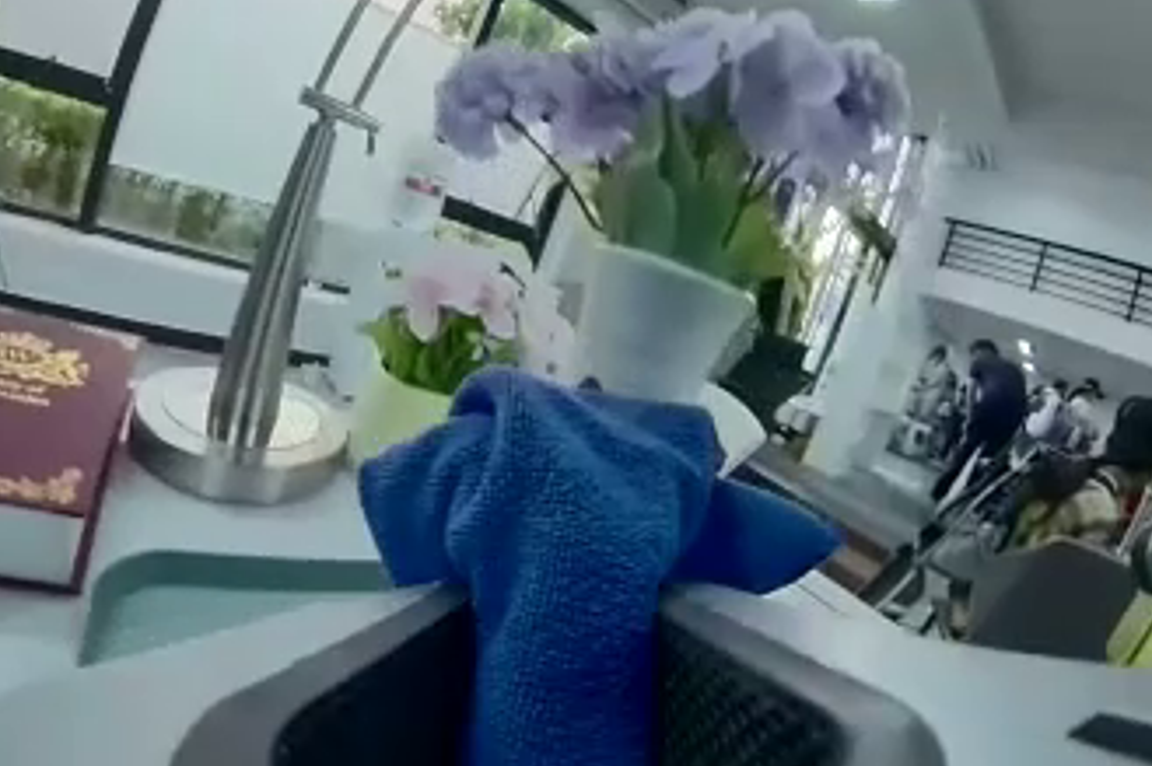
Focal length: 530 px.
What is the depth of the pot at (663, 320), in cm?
17.3
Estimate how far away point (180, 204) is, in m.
2.308
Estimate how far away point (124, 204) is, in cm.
215.9
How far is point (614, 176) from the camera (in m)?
0.163
